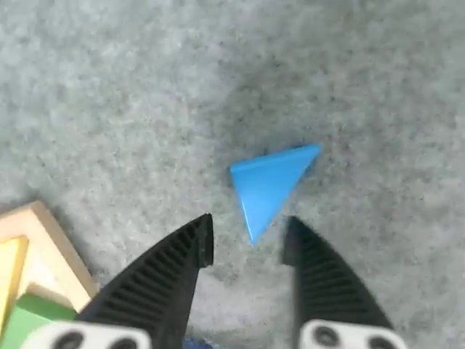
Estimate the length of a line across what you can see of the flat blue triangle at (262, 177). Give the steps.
Real span ~ 2.1 cm
Edge pixels: (240, 162), (287, 195)
Span in pixels = sqrt((287 - 240)**2 + (195 - 162)**2) = 57 px
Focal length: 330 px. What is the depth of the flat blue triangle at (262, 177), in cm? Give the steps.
Depth = focal length * real span / span in pixels = 330 * 2.1 / 57 = 12.2 cm
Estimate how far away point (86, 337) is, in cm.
7.2
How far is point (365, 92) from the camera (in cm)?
11.8
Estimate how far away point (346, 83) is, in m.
0.117
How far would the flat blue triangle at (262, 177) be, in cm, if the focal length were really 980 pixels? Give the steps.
Depth = focal length * real span / span in pixels = 980 * 2.1 / 57 = 36.1 cm
